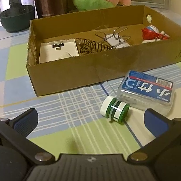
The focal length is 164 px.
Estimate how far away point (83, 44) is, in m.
0.377
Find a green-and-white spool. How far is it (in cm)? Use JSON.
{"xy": [114, 113], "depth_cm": 21.6}
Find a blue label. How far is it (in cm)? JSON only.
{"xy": [147, 92], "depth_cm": 22.7}
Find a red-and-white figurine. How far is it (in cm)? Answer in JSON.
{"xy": [153, 32], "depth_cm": 36.1}
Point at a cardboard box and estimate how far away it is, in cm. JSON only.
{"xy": [109, 70], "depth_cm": 27.9}
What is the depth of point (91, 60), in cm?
25.3
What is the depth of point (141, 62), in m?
0.290
